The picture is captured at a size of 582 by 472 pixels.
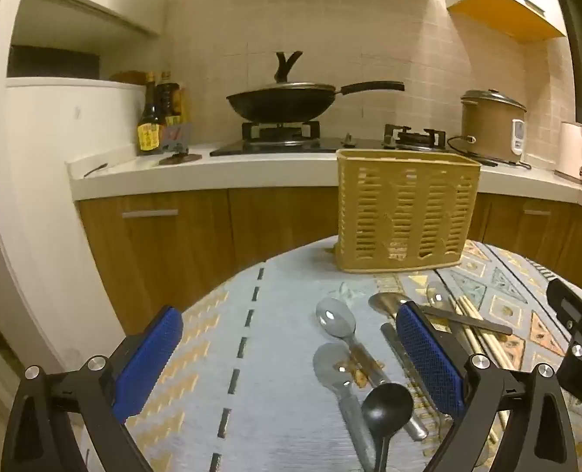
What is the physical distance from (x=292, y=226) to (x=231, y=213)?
0.122 metres

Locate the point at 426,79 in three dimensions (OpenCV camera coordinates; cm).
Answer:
(57.2, -65.6, 87.7)

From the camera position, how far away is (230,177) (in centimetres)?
46.7

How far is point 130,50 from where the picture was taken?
0.778m

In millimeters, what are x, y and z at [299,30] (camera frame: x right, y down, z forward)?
(36, -791, 810)

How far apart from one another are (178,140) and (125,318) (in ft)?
1.759

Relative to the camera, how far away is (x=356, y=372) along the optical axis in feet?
0.654

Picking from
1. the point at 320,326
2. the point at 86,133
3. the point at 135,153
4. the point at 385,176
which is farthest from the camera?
the point at 135,153

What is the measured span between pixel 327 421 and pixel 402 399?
57 mm

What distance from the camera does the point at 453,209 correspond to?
0.288 meters

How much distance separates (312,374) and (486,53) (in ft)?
4.786

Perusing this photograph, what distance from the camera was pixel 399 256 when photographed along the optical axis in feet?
1.045

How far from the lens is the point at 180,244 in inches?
21.18

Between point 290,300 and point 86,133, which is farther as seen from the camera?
point 86,133

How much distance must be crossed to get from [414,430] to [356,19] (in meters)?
1.198

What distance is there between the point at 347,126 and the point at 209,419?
1034 mm

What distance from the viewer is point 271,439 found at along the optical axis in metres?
0.149

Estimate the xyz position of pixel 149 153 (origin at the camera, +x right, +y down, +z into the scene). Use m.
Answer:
(-0.440, -0.256, 0.722)

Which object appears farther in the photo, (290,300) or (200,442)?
(290,300)

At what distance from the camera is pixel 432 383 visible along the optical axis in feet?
0.232

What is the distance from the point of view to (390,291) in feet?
0.967

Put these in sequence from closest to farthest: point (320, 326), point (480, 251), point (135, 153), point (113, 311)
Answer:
1. point (320, 326)
2. point (480, 251)
3. point (113, 311)
4. point (135, 153)

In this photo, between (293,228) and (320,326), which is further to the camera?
(293,228)
